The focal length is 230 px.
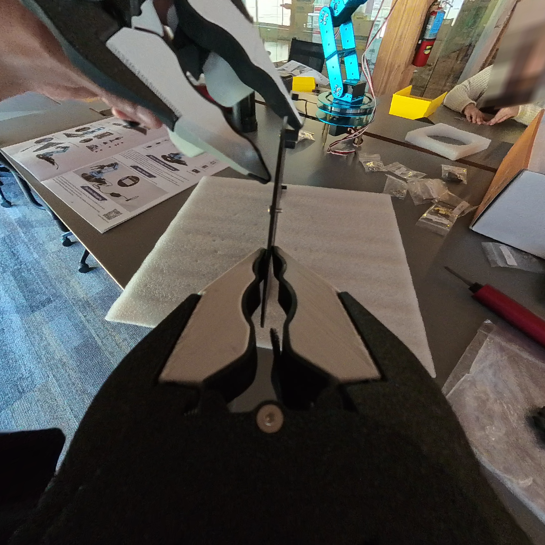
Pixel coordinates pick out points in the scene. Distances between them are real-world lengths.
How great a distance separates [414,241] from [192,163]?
0.402 meters

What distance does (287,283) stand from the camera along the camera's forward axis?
0.100m

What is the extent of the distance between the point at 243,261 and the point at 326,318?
0.053m

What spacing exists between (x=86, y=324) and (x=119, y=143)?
4.492ft

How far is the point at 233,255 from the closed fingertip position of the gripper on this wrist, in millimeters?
138

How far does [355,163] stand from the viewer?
0.442 meters

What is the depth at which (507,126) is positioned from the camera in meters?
1.265

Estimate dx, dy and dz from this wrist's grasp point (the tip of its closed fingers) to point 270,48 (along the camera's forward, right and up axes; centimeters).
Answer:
(398.6, -3.8, 403.6)

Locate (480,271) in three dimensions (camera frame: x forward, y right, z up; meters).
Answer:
(0.272, 0.248, 0.001)

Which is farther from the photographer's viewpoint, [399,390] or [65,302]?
[65,302]

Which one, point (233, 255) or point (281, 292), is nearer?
point (281, 292)

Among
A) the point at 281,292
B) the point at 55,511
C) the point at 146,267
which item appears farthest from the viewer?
the point at 146,267

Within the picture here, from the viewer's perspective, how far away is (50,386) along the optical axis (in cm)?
118.1

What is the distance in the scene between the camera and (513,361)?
0.204 m

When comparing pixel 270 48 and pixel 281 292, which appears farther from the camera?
pixel 270 48

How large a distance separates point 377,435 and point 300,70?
99.82 inches

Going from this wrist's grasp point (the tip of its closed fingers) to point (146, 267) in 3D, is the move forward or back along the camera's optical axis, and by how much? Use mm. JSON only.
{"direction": "forward", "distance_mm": 117}

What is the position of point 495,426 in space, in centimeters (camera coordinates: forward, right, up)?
(17.3, 16.8, -11.6)

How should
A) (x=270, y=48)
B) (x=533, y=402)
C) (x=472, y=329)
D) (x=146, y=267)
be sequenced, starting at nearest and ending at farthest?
(x=533, y=402) < (x=472, y=329) < (x=146, y=267) < (x=270, y=48)

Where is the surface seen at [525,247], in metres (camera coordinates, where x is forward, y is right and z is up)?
(0.287, 0.318, 0.031)

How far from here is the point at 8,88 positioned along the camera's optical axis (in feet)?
0.520

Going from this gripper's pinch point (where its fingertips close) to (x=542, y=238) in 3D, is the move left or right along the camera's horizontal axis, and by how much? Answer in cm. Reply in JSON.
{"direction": "right", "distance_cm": 32.2}

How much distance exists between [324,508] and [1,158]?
172.4 centimetres

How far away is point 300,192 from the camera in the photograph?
37.1 centimetres

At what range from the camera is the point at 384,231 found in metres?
0.313

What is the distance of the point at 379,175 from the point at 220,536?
47.9 cm

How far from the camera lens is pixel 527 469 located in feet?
0.517
